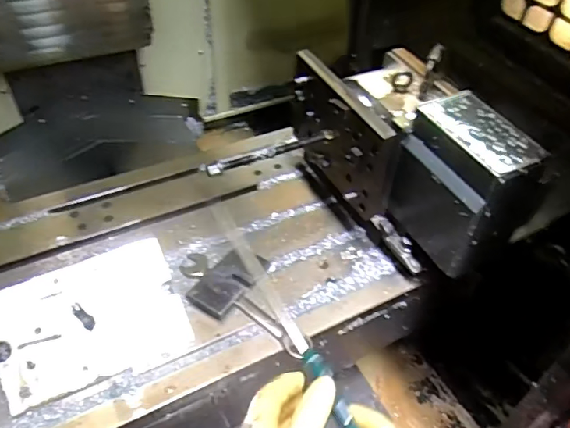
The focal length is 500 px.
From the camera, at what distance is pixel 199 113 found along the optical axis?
179.6 cm

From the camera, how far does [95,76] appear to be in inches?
62.42

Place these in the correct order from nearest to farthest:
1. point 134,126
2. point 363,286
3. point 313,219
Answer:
point 363,286
point 313,219
point 134,126

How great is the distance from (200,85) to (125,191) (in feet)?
2.453

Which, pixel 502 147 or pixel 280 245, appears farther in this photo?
pixel 280 245

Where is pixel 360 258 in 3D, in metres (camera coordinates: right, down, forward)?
(0.150, 0.088, 0.984)

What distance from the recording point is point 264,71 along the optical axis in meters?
1.830

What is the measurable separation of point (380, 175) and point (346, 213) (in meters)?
0.187

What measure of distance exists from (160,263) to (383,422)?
1.634ft

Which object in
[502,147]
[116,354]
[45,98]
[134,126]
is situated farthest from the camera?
[134,126]

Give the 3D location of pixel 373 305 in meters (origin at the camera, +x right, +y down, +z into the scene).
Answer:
(0.164, 0.170, 0.926)

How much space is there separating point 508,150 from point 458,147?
7.4cm

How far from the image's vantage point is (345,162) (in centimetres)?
93.2

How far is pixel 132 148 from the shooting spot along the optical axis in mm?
1759

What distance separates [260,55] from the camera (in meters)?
1.785

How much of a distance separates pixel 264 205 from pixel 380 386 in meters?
0.563

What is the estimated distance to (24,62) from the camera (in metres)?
1.447

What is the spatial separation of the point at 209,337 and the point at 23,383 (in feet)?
0.909

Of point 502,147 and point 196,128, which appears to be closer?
point 502,147

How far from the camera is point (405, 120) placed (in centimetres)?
85.2

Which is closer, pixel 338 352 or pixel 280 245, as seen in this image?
pixel 280 245

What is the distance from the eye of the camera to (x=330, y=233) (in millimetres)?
1024

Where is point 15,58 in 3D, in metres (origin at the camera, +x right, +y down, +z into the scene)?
(-0.732, -0.424, 1.423)
